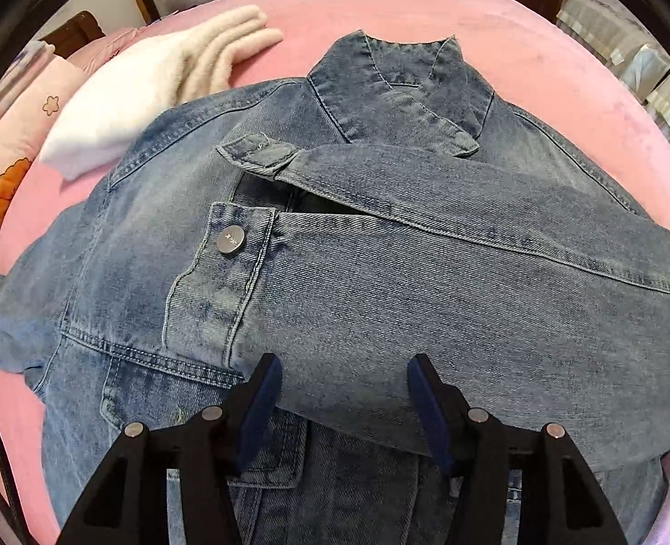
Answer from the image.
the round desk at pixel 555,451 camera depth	not in this picture
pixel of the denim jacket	387,278
